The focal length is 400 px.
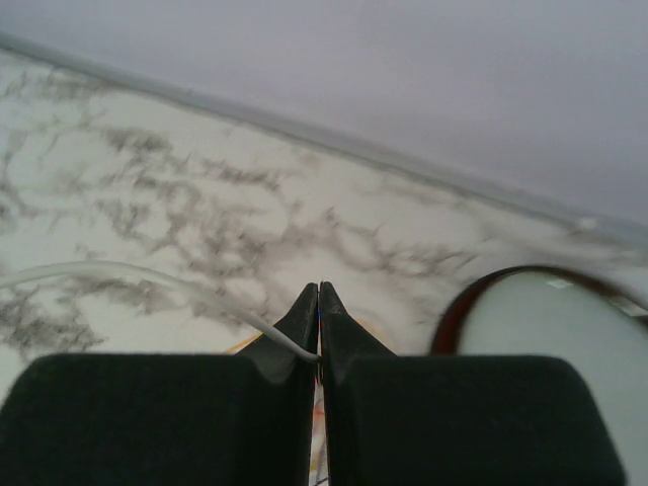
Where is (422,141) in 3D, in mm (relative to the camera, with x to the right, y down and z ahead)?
(104, -112, 427)

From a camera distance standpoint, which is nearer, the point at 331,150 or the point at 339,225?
the point at 339,225

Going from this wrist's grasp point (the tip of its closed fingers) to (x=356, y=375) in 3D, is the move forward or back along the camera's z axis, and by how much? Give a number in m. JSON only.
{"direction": "back", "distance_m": 0.112}

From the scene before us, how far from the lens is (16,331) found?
36.0cm

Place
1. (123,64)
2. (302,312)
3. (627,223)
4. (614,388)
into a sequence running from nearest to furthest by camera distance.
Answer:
1. (302,312)
2. (614,388)
3. (627,223)
4. (123,64)

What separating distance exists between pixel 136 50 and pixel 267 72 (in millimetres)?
200

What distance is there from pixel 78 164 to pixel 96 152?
2.4cm

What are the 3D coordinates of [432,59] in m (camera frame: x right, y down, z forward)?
(0.093, -0.162, 0.345)

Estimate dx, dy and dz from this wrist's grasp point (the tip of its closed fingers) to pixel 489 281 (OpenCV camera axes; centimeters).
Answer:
(14.1, 1.2, 17.9)

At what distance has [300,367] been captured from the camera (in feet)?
0.245

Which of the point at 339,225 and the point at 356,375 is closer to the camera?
the point at 356,375

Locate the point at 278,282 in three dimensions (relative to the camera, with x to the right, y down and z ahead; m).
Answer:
(-0.044, 0.035, 0.369)

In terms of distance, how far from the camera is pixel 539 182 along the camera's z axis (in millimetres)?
403

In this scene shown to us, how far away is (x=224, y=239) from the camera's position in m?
0.395

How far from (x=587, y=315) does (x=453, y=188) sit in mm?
169

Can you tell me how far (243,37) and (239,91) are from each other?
78mm

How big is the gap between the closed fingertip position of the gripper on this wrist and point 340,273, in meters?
0.222

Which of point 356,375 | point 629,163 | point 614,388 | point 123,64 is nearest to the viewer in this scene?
point 356,375

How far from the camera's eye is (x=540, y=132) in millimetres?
356

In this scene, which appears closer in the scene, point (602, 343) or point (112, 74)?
point (602, 343)

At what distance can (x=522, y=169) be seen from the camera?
0.399 m

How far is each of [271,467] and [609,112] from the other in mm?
379

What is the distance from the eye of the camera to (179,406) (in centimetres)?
3.1

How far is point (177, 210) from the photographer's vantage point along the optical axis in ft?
1.363

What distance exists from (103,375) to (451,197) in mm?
403

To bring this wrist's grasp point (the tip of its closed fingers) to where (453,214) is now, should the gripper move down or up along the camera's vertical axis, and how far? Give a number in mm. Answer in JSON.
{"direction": "up", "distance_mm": 49}

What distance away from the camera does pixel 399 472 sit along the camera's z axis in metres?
0.028
